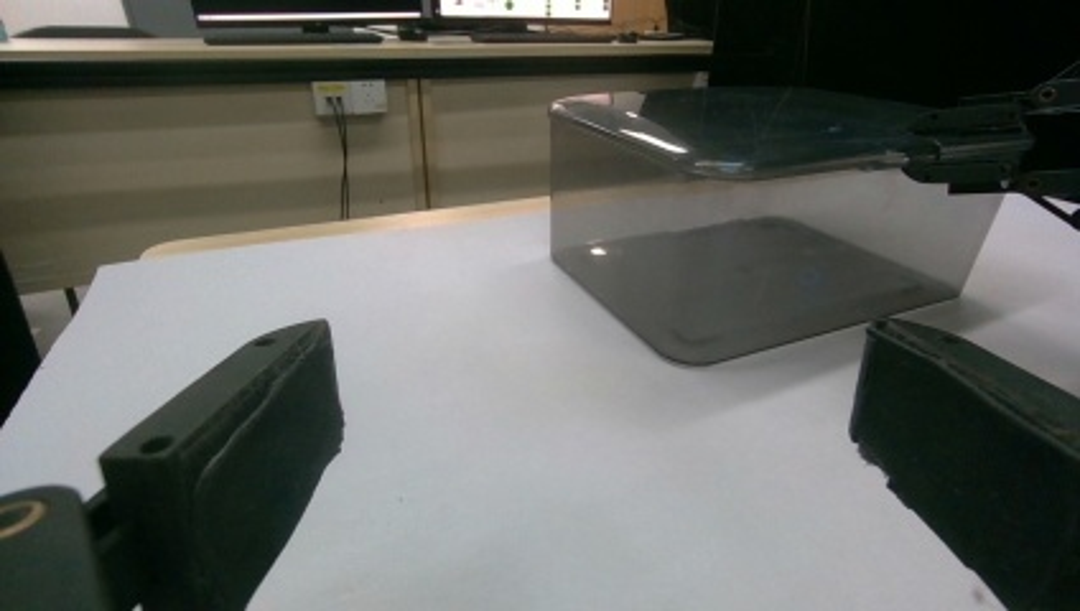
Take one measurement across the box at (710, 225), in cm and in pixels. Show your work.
Physical size ≈ 25.3 cm
Opposite edges: (551, 225), (989, 225)
Size in the image = 989 − 551 = 438 px
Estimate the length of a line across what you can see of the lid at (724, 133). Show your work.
Physical size ≈ 14.8 cm
Opposite edges: (602, 133), (908, 133)
Size in the image = 908 − 602 = 306 px
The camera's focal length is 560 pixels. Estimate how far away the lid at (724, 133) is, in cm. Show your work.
Distance = focal length × physical size ÷ size in the image = 560 × 14.8 ÷ 306 = 27.1 cm
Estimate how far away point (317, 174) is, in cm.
139.1
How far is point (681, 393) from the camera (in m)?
0.26
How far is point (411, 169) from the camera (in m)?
1.51
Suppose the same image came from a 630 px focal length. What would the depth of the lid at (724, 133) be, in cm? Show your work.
Distance = focal length × physical size ÷ size in the image = 630 × 14.8 ÷ 306 = 30.5 cm
